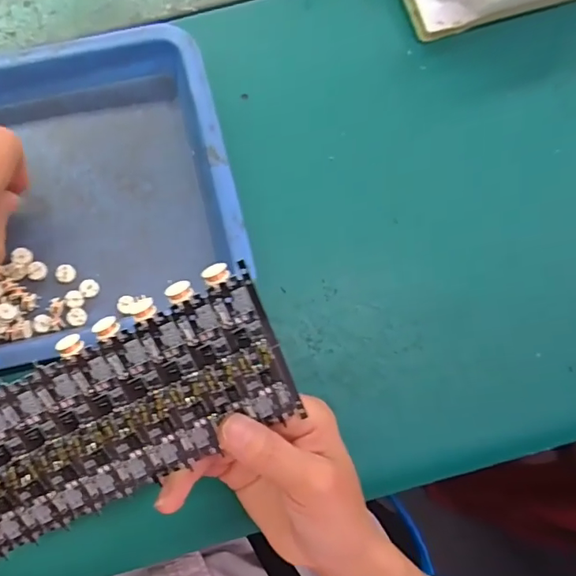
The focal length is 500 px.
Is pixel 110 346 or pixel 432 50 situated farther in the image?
pixel 432 50

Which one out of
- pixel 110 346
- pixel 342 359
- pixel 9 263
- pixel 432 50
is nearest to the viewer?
pixel 110 346

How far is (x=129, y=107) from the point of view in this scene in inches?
11.78

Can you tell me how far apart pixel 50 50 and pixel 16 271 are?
12.7 centimetres

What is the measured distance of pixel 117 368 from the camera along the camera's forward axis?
0.189 m

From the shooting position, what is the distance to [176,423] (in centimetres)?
20.7

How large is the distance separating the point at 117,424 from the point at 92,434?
0.037 ft

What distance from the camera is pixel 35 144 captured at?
275 millimetres

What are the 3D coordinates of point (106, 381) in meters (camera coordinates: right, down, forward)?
(-0.074, 0.038, 0.190)

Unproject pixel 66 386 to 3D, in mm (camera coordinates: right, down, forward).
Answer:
(-89, 39, 184)

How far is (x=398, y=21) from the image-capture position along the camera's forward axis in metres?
0.346

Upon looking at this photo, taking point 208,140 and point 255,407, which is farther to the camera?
point 208,140

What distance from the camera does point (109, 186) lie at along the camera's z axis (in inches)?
11.15

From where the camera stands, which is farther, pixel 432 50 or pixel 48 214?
pixel 432 50

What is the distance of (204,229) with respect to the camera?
0.288 meters

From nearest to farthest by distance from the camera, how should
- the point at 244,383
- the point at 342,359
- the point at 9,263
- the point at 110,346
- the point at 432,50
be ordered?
the point at 110,346, the point at 244,383, the point at 9,263, the point at 342,359, the point at 432,50

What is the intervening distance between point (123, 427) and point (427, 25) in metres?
0.298

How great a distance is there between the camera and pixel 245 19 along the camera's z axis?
32.7 cm

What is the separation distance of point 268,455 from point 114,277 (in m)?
0.132

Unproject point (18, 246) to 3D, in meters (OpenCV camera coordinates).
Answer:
(-0.151, -0.023, 0.257)

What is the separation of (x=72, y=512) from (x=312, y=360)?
0.495 feet

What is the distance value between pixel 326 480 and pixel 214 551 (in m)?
0.235

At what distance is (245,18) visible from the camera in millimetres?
327
